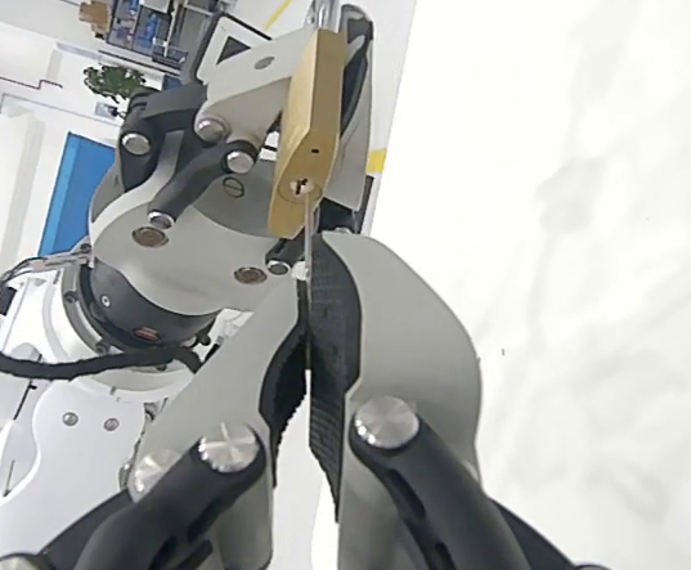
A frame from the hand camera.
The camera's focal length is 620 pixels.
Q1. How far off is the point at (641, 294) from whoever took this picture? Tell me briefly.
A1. The point at (641, 294) is at a depth of 33.7 cm.

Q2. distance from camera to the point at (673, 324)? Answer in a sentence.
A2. The range from the camera to the point at (673, 324) is 31.6 cm.

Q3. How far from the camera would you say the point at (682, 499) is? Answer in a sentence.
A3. In this image, the depth of the point at (682, 499) is roughly 29.4 cm.

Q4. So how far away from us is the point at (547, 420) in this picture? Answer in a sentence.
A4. Measured from the camera, the point at (547, 420) is 38.6 cm away.

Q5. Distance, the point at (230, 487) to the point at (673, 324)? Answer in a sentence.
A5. In the real scene, the point at (230, 487) and the point at (673, 324) are separated by 28.5 cm, point to point.

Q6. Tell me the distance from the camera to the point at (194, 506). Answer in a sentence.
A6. Along the camera's viewing axis, the point at (194, 506) is 8.9 cm out.

